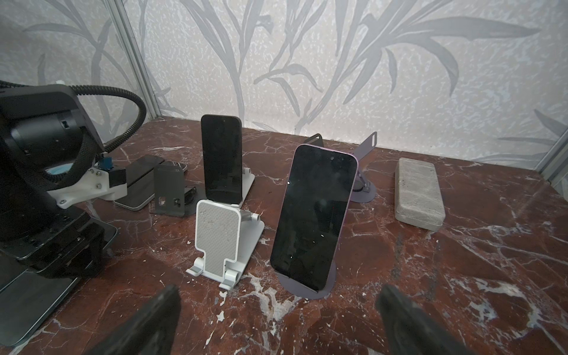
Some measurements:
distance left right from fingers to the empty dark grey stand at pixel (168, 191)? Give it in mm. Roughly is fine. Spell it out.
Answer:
Left: one hundred ninety-three millimetres.
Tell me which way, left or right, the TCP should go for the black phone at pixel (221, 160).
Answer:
Left.
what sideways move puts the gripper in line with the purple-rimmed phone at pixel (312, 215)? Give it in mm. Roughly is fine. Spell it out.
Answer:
Right: thirty-eight millimetres.
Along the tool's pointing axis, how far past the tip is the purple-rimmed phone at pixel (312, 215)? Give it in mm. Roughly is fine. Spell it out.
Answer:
One hundred nineteen millimetres.
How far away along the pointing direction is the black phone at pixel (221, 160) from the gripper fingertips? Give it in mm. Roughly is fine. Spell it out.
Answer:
Two hundred sixty-two millimetres.
